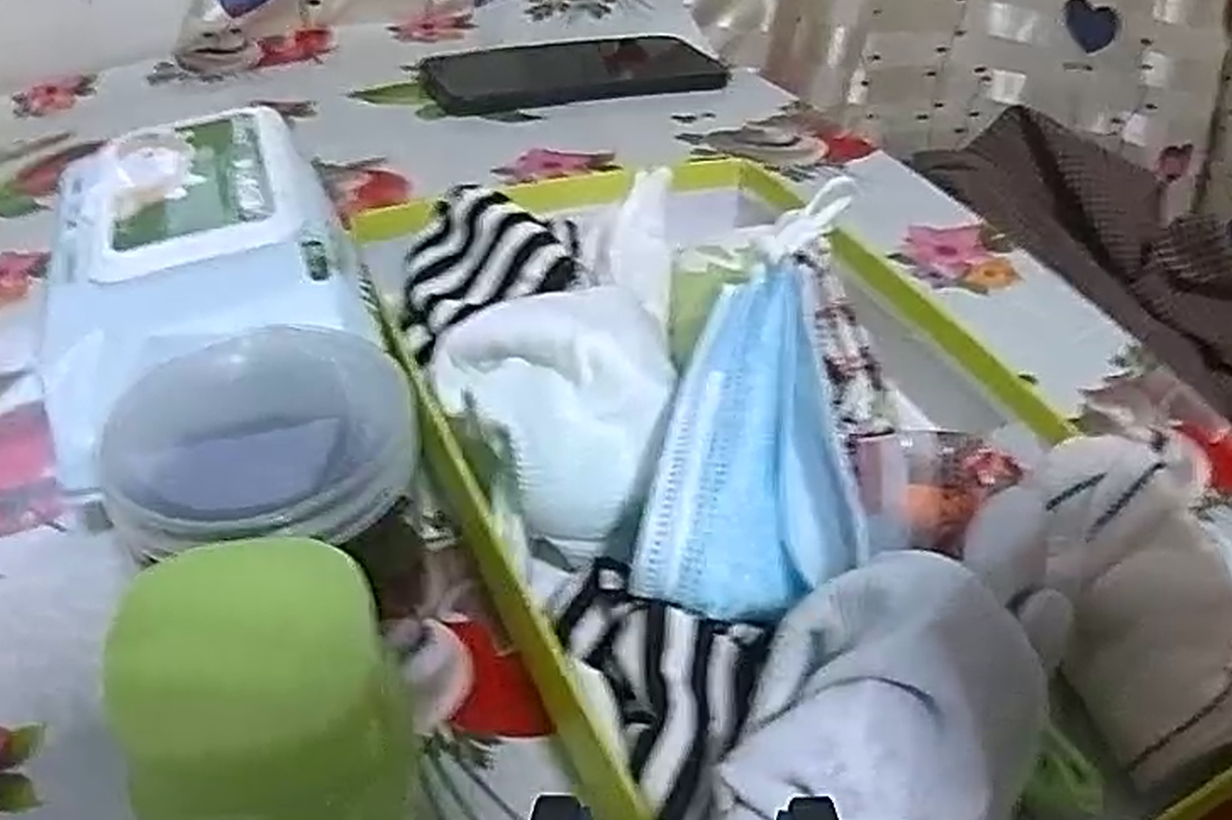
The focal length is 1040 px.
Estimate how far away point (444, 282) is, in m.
0.28
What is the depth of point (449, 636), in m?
0.24
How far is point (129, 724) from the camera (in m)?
0.15
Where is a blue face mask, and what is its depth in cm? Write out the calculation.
Pixel: (749, 519)
Opposite edges: (668, 417), (848, 465)
Size in the image = sqrt((848 - 668)**2 + (465 - 417)**2) = 186 px
Real size ~ 4.1 cm
Depth = focal length * real size / size in the image = 1040 * 4.1 / 186 = 22.9 cm
